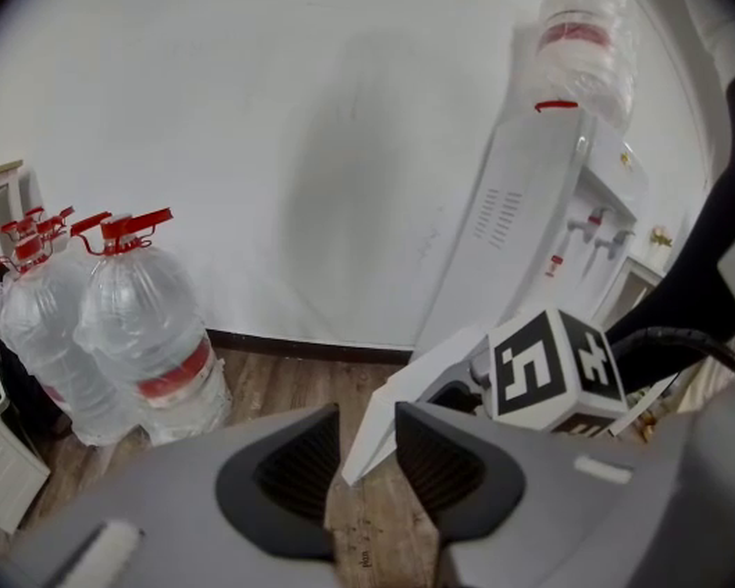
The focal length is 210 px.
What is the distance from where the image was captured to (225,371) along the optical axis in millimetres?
582

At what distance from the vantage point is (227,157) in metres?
0.394

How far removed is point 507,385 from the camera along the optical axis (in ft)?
0.346

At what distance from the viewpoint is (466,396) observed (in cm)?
17.9

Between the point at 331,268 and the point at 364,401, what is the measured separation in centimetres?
42.1

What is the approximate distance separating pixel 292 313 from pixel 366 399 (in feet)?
1.178

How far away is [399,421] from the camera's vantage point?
10.3 cm

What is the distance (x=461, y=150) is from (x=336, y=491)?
87.8cm

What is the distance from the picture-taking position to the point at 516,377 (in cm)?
10.2

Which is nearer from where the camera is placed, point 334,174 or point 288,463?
point 288,463

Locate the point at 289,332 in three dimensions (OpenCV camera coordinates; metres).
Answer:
(-0.256, 0.127, 0.656)

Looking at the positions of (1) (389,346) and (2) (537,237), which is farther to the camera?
(1) (389,346)

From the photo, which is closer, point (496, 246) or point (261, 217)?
point (496, 246)

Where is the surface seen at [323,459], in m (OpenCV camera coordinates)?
(-0.023, 0.084, 0.088)

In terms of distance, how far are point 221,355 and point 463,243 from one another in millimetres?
850

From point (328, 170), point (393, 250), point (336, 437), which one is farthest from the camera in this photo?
point (393, 250)

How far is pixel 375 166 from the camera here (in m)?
0.450

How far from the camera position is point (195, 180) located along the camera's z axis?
1.319ft

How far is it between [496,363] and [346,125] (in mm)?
522

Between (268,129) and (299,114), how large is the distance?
76mm

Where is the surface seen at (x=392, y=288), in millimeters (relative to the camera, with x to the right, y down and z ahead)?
(74, -17, 613)

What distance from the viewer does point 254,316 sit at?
0.613 metres

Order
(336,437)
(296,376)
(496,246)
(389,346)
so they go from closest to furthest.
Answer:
1. (336,437)
2. (496,246)
3. (296,376)
4. (389,346)
